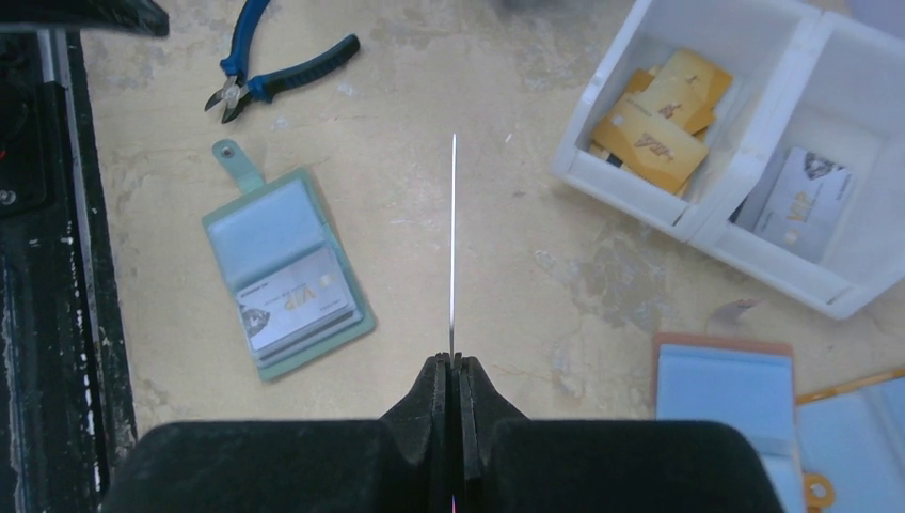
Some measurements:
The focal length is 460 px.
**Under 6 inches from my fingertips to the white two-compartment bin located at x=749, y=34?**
no

